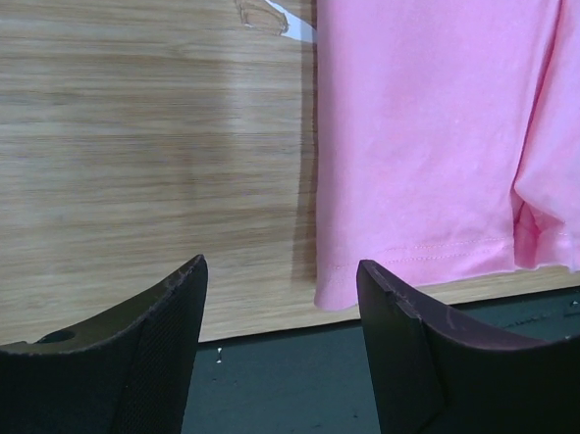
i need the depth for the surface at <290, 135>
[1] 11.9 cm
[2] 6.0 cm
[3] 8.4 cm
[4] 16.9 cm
4
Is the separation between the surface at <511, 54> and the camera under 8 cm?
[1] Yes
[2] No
2
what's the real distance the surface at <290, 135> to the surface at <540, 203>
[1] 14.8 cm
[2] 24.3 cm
1
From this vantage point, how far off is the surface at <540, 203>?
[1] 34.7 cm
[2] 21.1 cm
2
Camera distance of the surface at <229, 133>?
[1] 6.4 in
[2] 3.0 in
1
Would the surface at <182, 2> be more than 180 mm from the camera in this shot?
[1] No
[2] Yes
1
